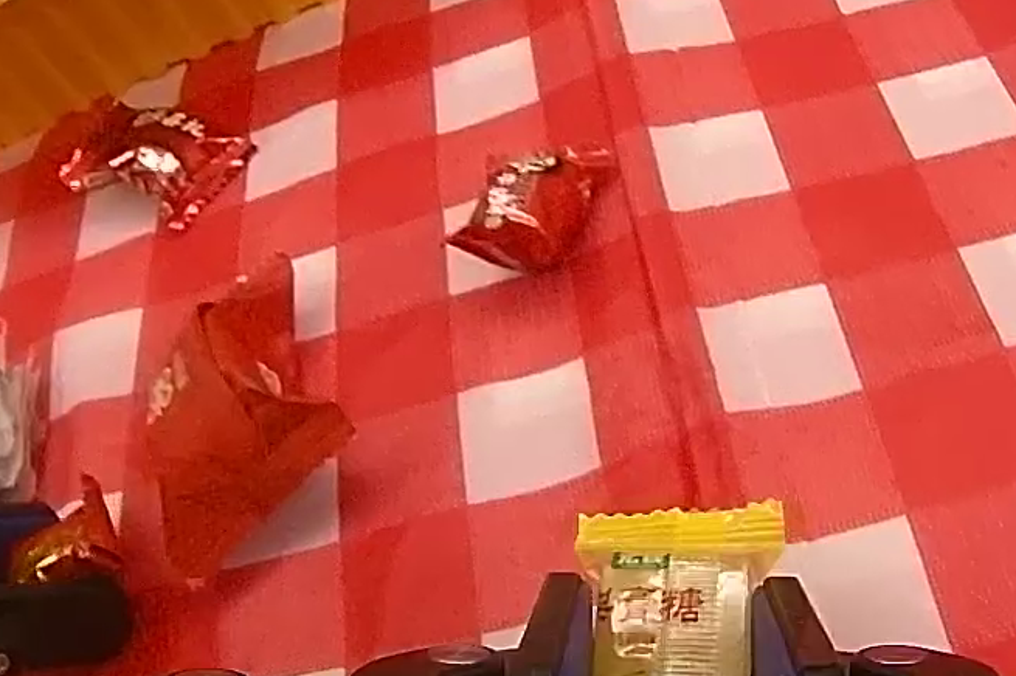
**Question:** What's the actual width across the red snack packet @ column 531, row 216 (inches)?
**Answer:** The red snack packet @ column 531, row 216 is approximately 1 in in width.

**Question:** Along the viewing direction, how far away is the red snack packet @ column 531, row 216 (inches)?
**Answer:** Along the camera's viewing axis, the red snack packet @ column 531, row 216 is 10 in out.

